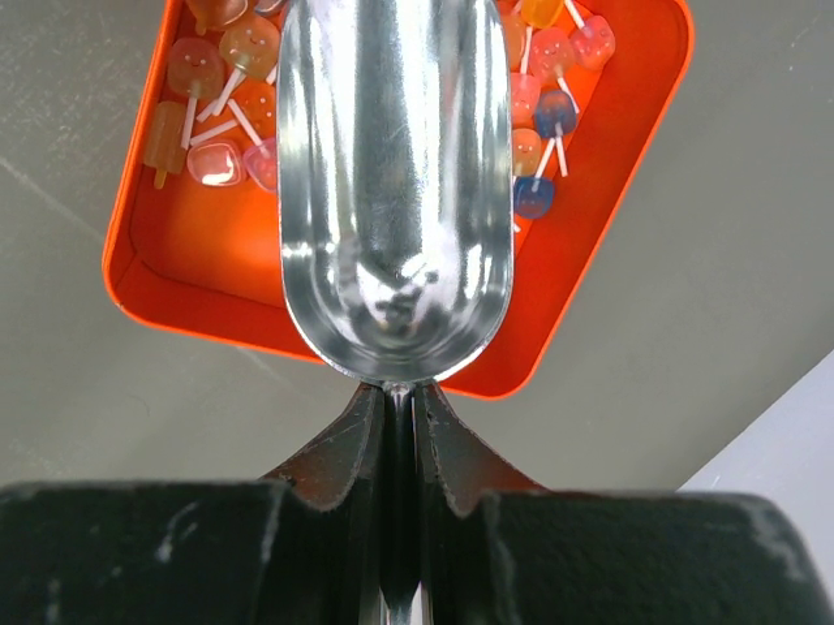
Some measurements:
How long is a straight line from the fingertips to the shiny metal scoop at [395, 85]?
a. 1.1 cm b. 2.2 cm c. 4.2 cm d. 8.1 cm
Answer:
d
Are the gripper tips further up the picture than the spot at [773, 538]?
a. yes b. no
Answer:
a
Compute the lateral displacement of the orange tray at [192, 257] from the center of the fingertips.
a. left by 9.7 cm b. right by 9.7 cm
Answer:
a
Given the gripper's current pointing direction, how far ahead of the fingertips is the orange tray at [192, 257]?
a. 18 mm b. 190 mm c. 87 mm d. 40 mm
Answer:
c
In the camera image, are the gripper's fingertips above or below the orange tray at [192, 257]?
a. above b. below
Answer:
b
